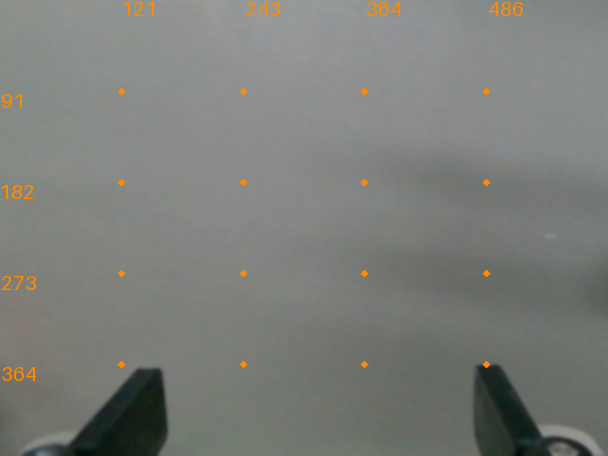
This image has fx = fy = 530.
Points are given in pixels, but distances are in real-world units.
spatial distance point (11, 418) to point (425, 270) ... 53 centimeters
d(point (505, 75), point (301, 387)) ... 40 centimeters
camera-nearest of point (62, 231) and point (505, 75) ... Point (505, 75)
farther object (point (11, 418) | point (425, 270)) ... Point (11, 418)
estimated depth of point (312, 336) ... 58 centimeters
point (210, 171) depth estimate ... 54 centimeters
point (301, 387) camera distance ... 61 centimeters
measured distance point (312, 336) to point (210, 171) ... 21 centimeters
